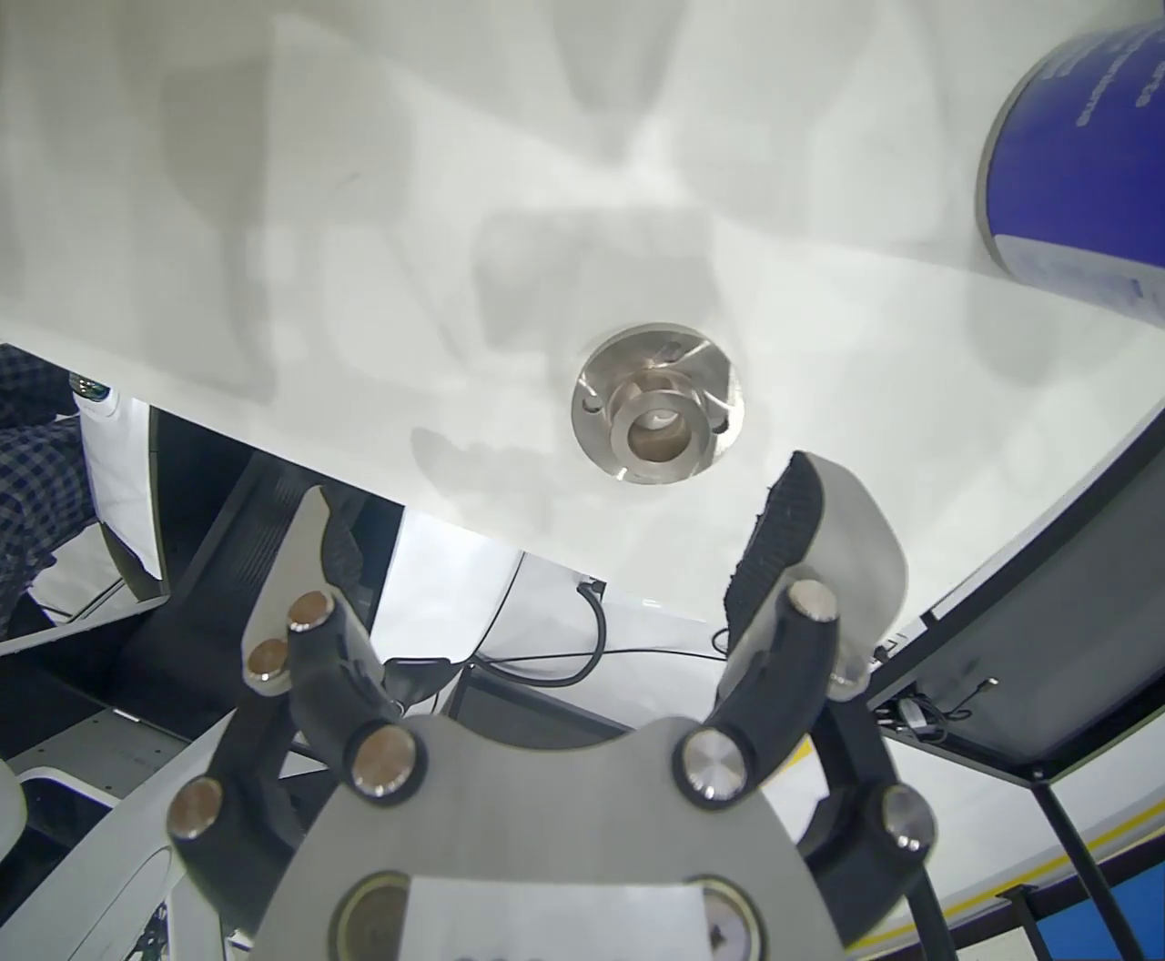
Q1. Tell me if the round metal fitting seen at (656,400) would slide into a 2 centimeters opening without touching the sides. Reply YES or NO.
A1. NO

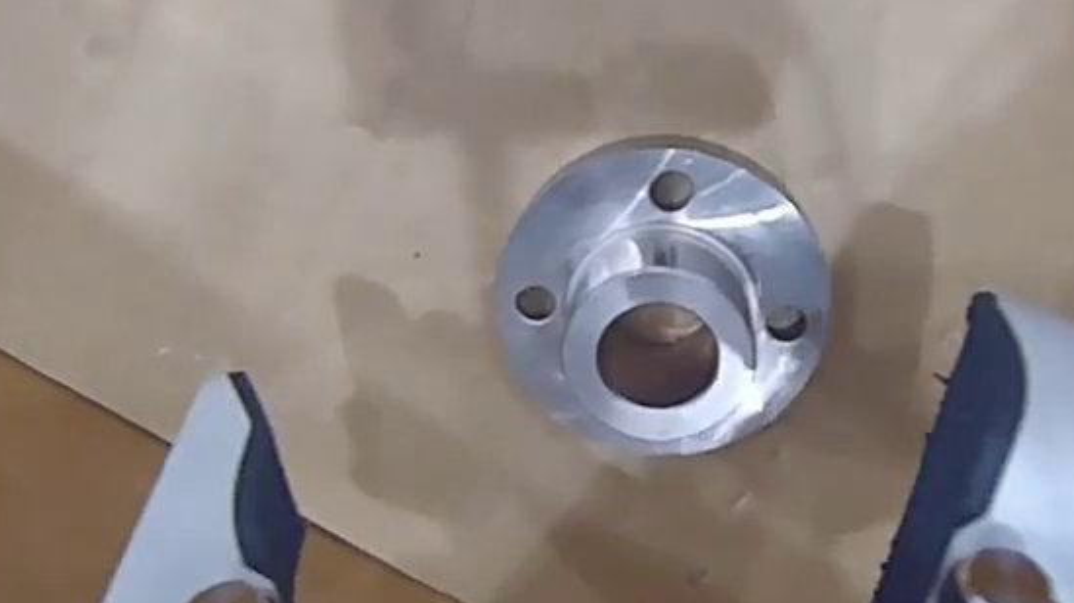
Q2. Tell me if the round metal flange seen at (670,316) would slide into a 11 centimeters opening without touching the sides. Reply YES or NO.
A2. YES

